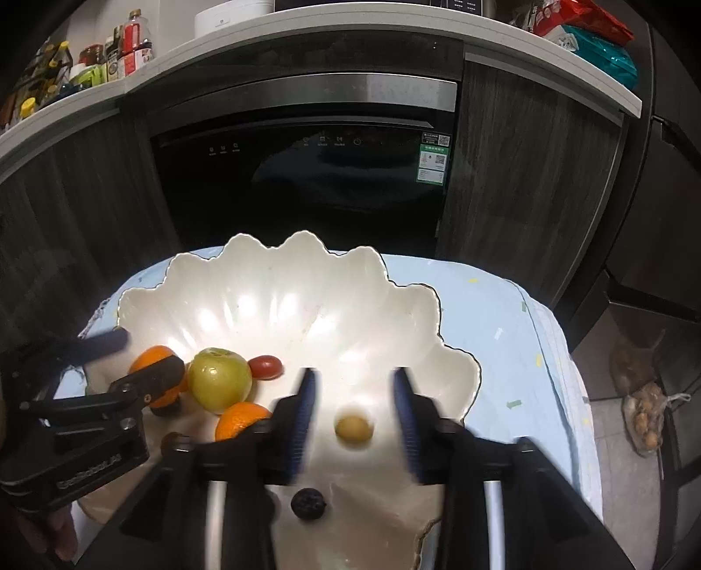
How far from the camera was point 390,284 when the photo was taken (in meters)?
0.195

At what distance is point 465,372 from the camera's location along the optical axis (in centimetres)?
13.5

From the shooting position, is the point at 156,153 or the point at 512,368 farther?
the point at 156,153

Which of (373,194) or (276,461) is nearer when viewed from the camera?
(276,461)

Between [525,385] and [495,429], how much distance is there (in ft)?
0.168

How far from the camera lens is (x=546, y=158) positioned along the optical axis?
0.304 meters

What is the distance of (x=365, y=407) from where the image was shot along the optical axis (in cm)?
17.7

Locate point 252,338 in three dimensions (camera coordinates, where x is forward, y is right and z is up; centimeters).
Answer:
(21.9, -8.8, -3.2)

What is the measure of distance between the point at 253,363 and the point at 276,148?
0.357m

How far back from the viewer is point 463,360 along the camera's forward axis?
139mm

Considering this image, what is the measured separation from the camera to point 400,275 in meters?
0.287

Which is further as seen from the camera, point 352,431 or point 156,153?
point 156,153

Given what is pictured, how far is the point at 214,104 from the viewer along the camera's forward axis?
318mm

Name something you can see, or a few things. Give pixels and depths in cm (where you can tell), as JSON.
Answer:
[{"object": "large orange", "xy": [153, 358]}, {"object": "dark berry", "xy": [307, 504], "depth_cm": 12.2}, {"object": "white scalloped bowl", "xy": [280, 272], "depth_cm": 22.9}, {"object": "net bag", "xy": [646, 421]}, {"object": "small yellow fruit", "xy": [354, 430], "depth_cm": 15.8}, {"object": "pale counter", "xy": [306, 26]}]

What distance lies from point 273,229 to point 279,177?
4.43 inches

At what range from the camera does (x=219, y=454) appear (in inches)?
2.41

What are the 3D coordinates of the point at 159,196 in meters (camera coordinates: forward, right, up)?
(0.456, -0.440, 0.237)

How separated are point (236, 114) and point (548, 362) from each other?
0.540 m
